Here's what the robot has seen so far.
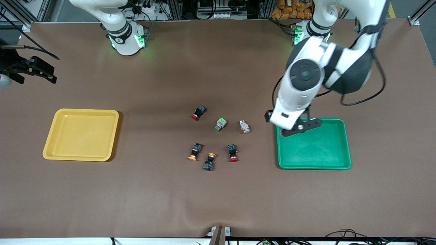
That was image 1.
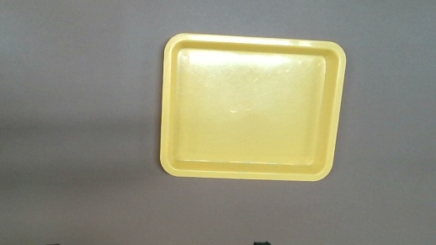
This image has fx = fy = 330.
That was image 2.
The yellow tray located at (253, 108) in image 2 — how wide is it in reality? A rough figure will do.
About 13 inches.
